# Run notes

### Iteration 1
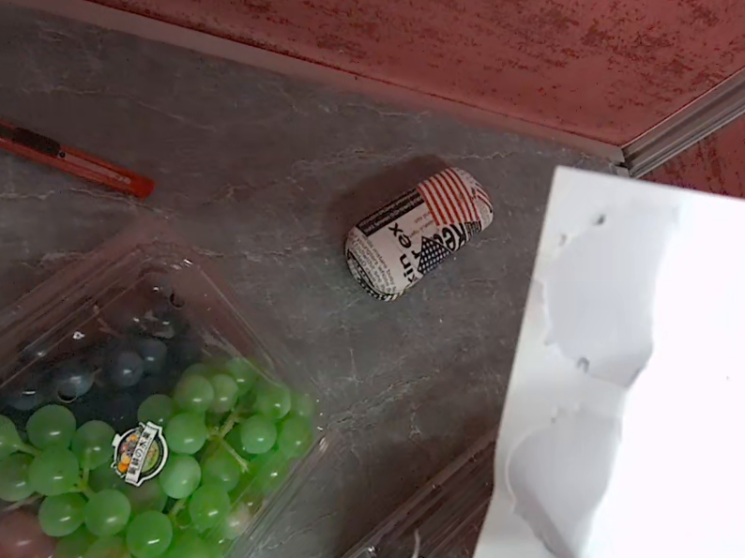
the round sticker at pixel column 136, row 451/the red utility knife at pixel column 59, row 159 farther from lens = red utility knife

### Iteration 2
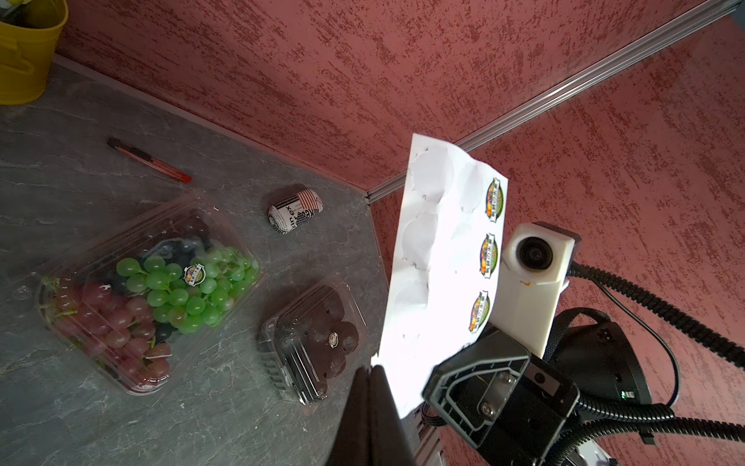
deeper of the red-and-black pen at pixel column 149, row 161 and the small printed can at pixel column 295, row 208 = small printed can
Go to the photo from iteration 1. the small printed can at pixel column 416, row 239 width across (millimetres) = 57
